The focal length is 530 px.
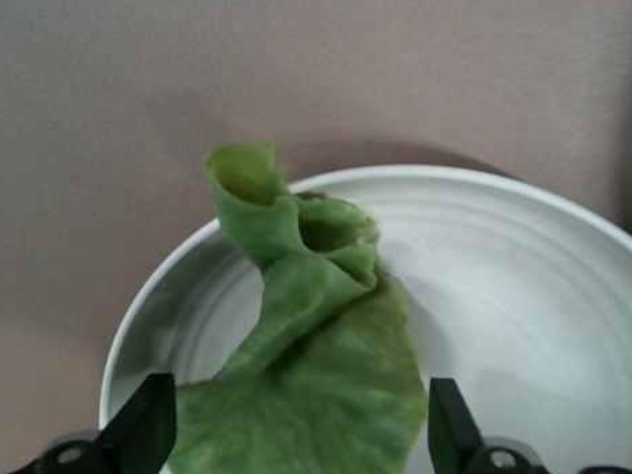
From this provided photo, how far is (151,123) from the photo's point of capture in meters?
0.169

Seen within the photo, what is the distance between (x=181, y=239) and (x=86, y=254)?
36 millimetres

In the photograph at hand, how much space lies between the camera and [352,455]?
7.13 inches

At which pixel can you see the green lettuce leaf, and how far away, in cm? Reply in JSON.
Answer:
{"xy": [305, 357], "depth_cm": 16.5}

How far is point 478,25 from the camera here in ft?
0.474

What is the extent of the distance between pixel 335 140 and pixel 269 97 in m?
0.024

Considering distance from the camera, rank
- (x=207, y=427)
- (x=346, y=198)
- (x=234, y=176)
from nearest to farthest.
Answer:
1. (x=234, y=176)
2. (x=346, y=198)
3. (x=207, y=427)

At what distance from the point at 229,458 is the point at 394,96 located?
13.4 cm

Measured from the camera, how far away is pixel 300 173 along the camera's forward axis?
167 millimetres

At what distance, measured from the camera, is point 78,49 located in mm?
166

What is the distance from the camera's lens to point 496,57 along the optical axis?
0.146m

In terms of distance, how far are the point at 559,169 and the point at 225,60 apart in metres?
0.106

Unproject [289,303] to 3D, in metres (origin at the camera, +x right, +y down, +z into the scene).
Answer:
(-0.008, 0.019, 0.153)

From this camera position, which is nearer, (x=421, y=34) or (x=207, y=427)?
(x=421, y=34)

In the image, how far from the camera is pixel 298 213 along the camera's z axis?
143 mm

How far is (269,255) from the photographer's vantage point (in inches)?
5.87

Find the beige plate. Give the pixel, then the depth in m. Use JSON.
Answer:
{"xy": [549, 315], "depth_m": 0.159}

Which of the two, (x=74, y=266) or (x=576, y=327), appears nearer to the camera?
(x=576, y=327)

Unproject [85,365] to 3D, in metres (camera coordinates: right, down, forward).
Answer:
(-0.087, 0.048, 0.203)
